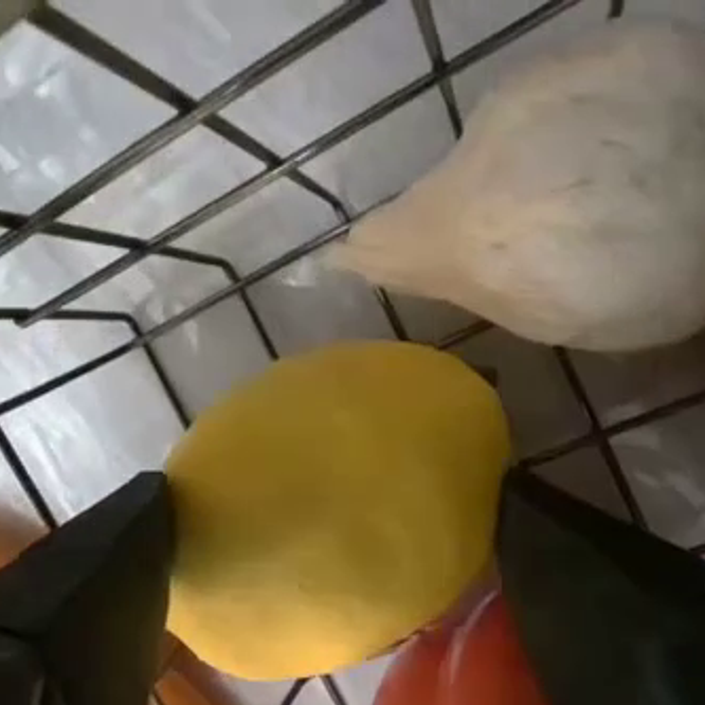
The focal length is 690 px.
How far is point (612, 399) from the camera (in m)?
0.127
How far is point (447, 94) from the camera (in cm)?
12.0
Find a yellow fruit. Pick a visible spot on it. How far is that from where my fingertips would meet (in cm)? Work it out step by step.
Where the fingertips would meet: pixel (335, 508), depth ≈ 11.0 cm
Yellow fruit: pixel (327, 528), depth ≈ 9.8 cm
Forward = object depth - fingertip depth = 9.8 - 11.0 = -1.2 cm
Right of the fingertips ≈ -0.2 cm
Down from the fingertips ≈ 0.1 cm
Total distance = √(forward² + right² + down²) = √((-1.2)² + (-0.2)² + 0.1²) = 1.2 cm
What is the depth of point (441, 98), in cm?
12.0
